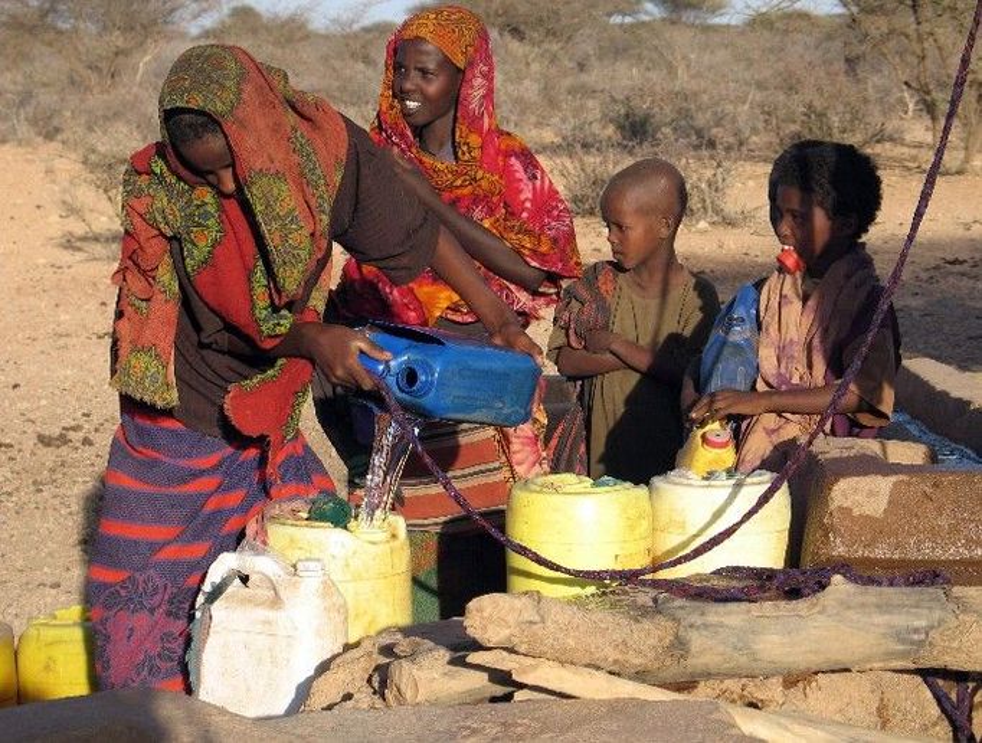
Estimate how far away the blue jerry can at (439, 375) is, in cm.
342.0
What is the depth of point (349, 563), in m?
3.49
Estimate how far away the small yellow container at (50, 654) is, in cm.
410.2
